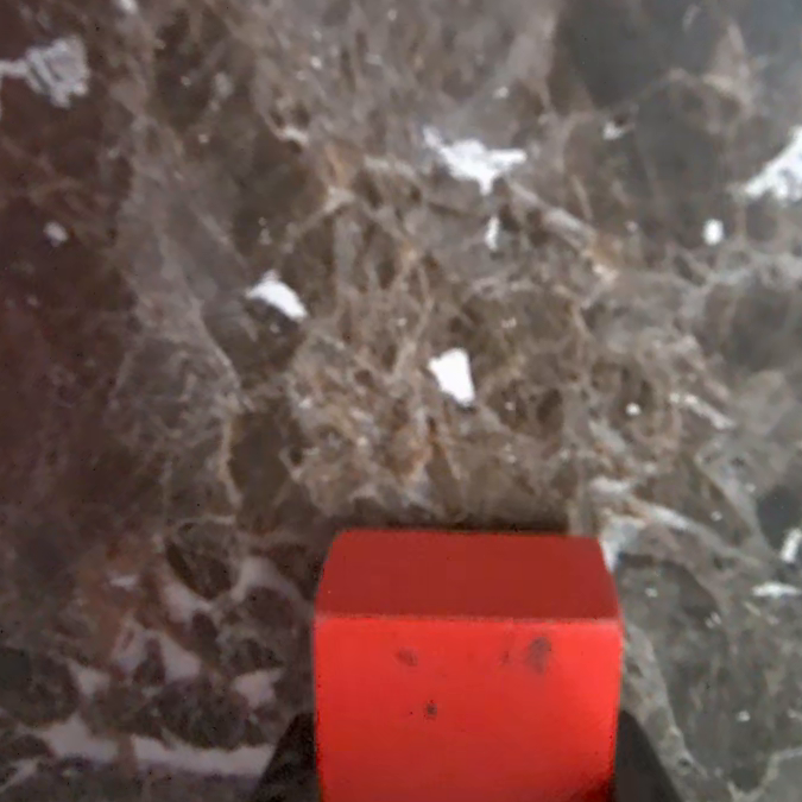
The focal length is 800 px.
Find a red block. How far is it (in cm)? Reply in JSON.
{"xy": [465, 646], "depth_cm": 7.7}
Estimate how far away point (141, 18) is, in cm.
7.6
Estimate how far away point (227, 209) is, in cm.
8.2
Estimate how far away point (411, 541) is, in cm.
8.8
